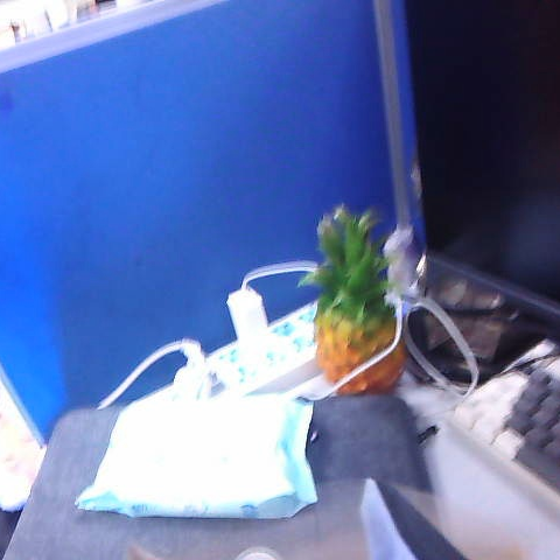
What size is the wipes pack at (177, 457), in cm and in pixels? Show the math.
True span: about 21.5 cm
Edges: (104, 457), (305, 457)
Span in the image = 305 - 104 = 201 px
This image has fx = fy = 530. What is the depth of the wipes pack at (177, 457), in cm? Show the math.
Depth = focal length * true span / span in the image = 530 * 21.5 / 201 = 56.7 cm
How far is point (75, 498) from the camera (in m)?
0.580
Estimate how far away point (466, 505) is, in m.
0.488
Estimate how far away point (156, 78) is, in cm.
58.0
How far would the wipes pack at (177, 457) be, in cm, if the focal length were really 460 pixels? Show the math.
Depth = focal length * true span / span in the image = 460 * 21.5 / 201 = 49.2 cm
